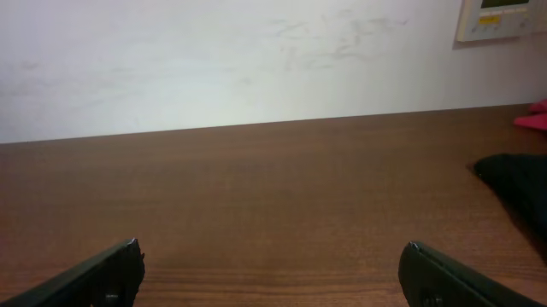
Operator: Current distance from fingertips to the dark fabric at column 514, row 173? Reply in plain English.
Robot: Approximately 407 millimetres.
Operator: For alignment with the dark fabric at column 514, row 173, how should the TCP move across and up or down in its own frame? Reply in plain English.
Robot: It's 312 millimetres right and 100 millimetres down.
